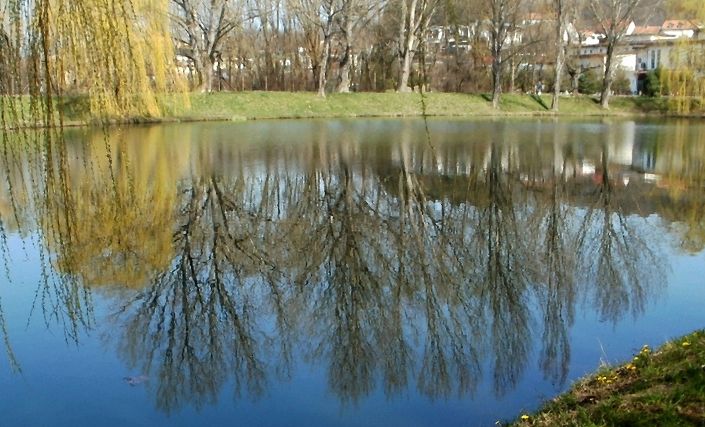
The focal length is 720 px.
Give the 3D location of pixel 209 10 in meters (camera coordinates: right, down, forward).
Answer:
(-6.31, -8.92, 32.12)

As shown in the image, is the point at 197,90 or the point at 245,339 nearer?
the point at 245,339

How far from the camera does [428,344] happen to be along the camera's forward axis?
584cm

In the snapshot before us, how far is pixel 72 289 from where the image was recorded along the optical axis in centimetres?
719

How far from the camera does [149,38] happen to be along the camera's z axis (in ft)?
56.5

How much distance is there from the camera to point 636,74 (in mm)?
44622

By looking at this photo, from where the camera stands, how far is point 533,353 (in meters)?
5.67

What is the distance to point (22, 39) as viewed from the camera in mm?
4104

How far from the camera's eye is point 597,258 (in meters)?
8.26

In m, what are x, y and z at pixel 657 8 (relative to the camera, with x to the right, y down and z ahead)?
(14.53, -9.78, 34.32)

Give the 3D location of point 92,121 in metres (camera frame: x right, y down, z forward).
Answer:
(-2.97, -1.05, 8.35)

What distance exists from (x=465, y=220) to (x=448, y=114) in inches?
951

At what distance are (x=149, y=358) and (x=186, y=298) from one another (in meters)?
1.31

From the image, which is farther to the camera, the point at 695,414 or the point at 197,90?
the point at 197,90

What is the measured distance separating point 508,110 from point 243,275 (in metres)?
29.1

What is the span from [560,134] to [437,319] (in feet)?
59.9

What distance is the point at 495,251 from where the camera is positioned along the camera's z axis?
8456 millimetres

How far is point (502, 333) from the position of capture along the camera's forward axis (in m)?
6.03

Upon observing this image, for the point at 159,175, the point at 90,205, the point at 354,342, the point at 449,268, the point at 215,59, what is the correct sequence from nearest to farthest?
the point at 354,342 < the point at 449,268 < the point at 90,205 < the point at 159,175 < the point at 215,59

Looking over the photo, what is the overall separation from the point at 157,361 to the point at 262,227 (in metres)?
4.48

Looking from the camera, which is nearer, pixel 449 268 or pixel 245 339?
pixel 245 339

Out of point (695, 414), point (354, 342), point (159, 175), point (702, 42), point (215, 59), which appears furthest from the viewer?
point (215, 59)

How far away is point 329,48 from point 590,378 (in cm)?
3408
